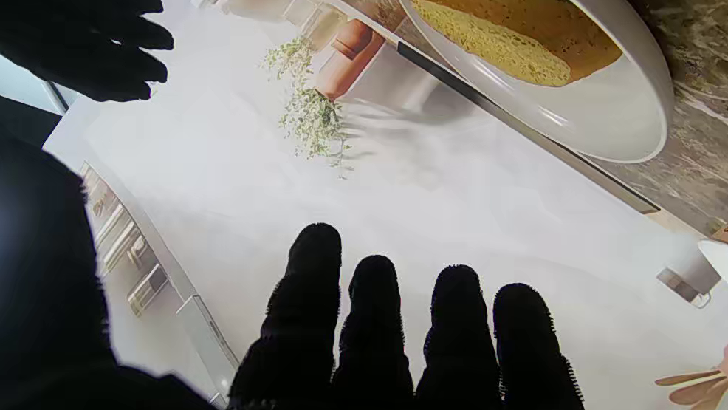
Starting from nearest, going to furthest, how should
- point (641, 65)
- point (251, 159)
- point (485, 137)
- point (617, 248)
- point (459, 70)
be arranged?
point (641, 65) < point (459, 70) < point (617, 248) < point (485, 137) < point (251, 159)

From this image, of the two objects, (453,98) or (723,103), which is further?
(453,98)

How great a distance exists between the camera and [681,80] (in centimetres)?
25.2

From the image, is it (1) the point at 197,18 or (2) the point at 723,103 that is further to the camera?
(1) the point at 197,18

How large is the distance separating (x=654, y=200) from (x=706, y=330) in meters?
0.201

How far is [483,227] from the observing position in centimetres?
64.7

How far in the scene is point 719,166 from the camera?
0.306 metres

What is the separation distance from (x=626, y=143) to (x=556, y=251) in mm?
324

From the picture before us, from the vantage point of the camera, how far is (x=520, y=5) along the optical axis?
265mm

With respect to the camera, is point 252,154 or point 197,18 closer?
point 252,154

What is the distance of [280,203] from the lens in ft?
2.559

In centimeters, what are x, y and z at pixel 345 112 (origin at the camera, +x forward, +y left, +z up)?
(78.7, 3.5, 18.1)

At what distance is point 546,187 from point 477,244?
13.6 cm

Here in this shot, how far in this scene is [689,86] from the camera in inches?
9.93

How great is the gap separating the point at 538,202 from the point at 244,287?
53.3 centimetres

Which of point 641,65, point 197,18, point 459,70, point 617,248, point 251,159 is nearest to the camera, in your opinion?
point 641,65

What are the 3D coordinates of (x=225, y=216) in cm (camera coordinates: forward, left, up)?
(80.9, 28.0, -2.2)

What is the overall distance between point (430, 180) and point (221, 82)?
53.9 cm

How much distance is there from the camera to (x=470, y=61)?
405 millimetres

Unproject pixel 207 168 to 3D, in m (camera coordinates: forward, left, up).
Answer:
(0.855, 0.336, 0.078)

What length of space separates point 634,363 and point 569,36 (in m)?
0.473

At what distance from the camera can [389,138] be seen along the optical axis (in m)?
0.742

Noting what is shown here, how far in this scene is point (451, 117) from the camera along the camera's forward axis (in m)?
0.710
